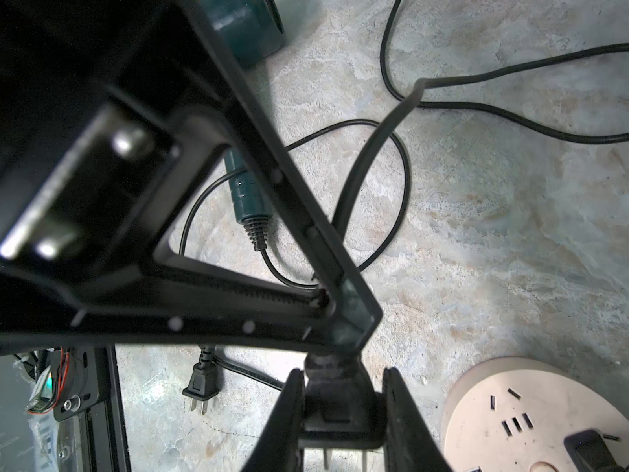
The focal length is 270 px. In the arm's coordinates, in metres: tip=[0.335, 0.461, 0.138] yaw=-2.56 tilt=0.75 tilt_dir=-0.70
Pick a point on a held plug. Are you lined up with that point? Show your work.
Held plug: pixel (338, 417)
Going straight down, the gripper lands at: (340, 384)
Gap right in the image: about 0.003 m
Gap up in the image: about -0.004 m
Image right, in the arm's axes = (cos(yaw), sin(yaw)) = (cos(-2.56), sin(-2.56)) = (-0.836, -0.549)
Image up, in the arm's axes = (-sin(yaw), cos(yaw)) = (0.549, -0.836)
Move = gap right * image right + gap up * image up = 0.003 * (-0.836, -0.549) + (-0.004) * (0.549, -0.836) = (-0.005, 0.002) m
Goal = tip + move = (0.335, 0.461) + (-0.005, 0.002) = (0.330, 0.463) m
Distance to move = sqrt((-0.005)^2 + 0.002^2) = 0.005 m
Lined up (within 0.02 m)? 0.005 < 0.02, so yes
